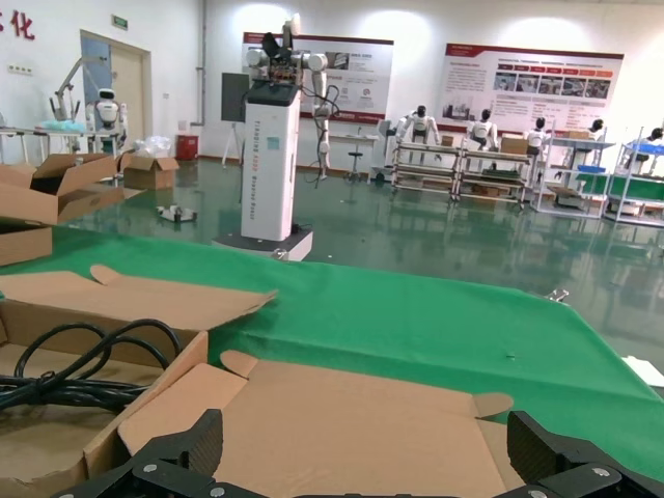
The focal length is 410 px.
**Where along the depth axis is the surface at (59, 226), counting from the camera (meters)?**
0.85 metres

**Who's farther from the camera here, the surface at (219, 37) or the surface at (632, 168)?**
the surface at (219, 37)

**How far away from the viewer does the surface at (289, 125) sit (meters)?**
2.47 metres

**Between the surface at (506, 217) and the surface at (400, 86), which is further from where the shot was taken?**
the surface at (400, 86)

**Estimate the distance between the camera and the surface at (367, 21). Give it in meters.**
6.10 metres

